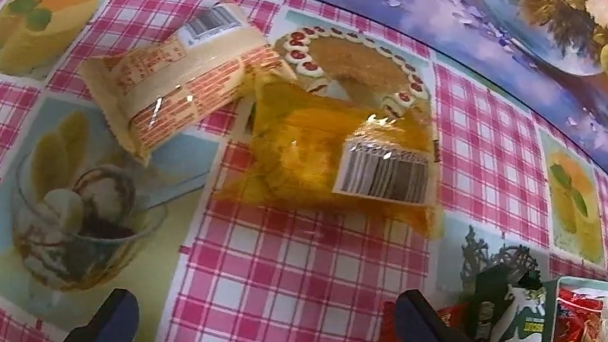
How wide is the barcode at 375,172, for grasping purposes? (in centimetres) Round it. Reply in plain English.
The physical width of the barcode at 375,172 comes out to 2 centimeters.
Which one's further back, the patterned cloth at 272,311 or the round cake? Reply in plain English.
Of the pair the patterned cloth at 272,311 and the round cake, the one farther out is the round cake.
